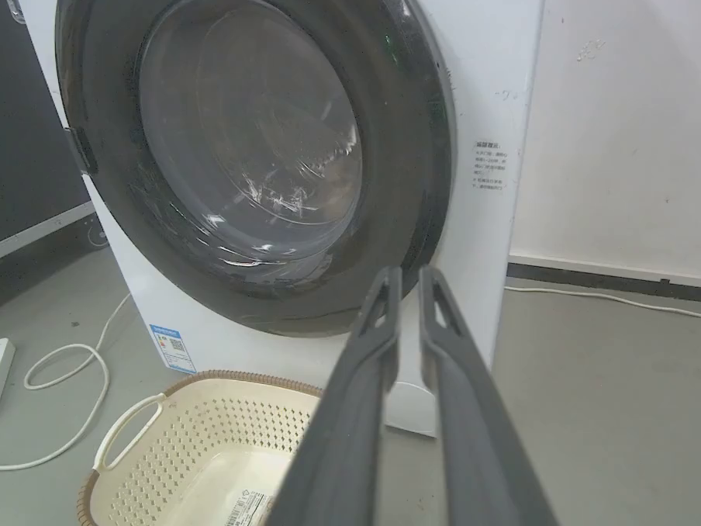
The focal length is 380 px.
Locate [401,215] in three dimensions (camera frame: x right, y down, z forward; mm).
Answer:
(50, -47, 371)

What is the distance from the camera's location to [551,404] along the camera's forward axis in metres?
0.65

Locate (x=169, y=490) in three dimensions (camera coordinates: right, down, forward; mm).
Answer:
(-262, 332, 583)

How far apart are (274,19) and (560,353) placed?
769mm

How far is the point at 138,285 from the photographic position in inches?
26.93

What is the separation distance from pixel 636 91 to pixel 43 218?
5.004ft

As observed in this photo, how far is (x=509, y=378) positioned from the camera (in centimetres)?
71.6

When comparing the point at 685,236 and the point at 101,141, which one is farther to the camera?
the point at 685,236

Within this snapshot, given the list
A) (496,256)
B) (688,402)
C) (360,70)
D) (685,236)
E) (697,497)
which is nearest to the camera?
(360,70)

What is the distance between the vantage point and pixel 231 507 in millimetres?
573

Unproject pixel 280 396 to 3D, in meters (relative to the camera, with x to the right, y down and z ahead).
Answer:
(-0.103, 0.198, 0.584)

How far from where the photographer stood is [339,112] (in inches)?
16.67

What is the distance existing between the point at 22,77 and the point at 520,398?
1.41 m

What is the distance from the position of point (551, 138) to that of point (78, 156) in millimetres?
852

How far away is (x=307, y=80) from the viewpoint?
0.42m

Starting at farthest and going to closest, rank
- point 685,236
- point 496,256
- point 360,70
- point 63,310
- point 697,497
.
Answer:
1. point 63,310
2. point 685,236
3. point 697,497
4. point 496,256
5. point 360,70

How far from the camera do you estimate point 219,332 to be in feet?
2.18

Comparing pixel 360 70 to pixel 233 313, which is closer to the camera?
pixel 360 70

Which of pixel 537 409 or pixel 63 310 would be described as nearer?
pixel 537 409

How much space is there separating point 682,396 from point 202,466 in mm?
850

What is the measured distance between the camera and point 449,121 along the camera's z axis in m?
0.30

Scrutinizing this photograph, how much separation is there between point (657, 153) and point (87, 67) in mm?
983

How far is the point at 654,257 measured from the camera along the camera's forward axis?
813 millimetres
